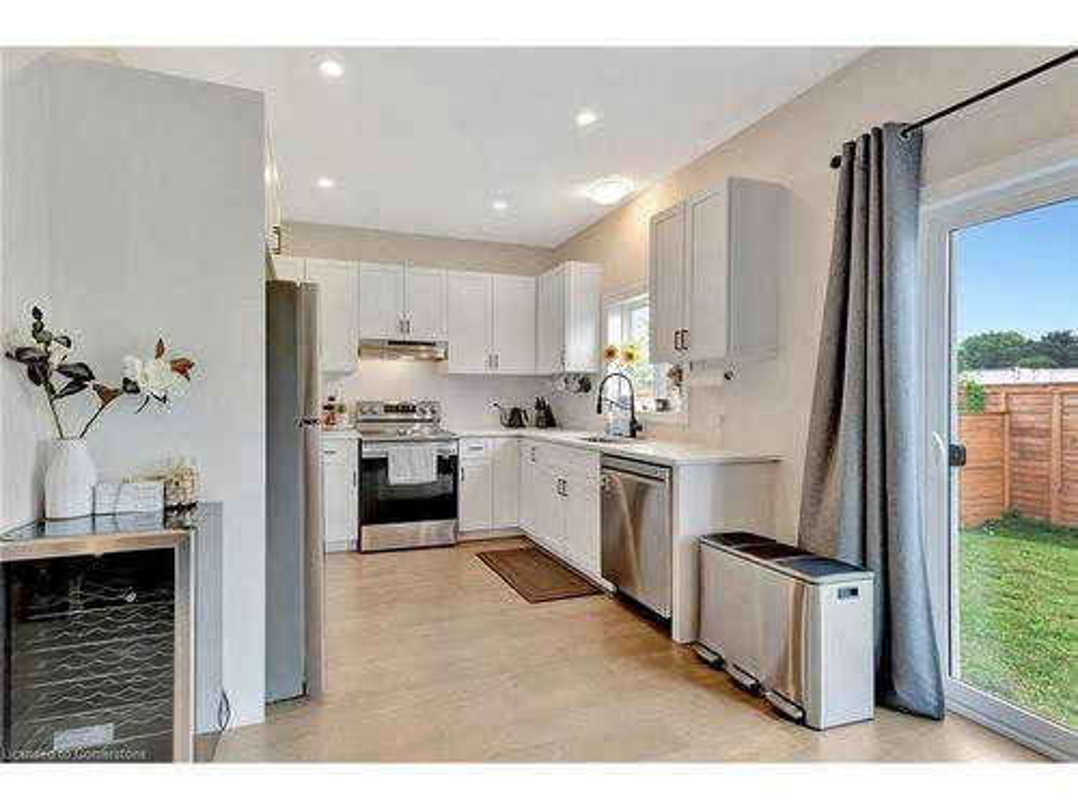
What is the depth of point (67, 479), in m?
1.776
